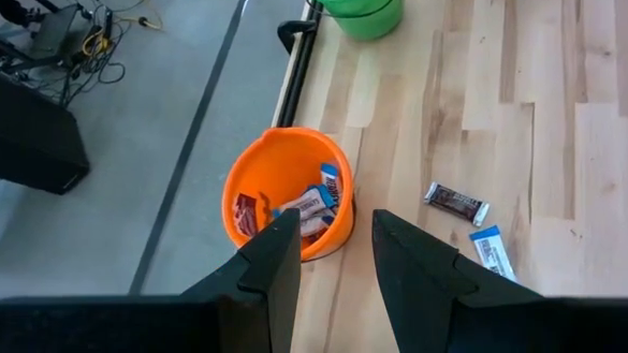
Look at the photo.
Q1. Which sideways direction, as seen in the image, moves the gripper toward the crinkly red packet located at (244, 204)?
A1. Left

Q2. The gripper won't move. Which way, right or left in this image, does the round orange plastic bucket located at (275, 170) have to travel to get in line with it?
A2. Right

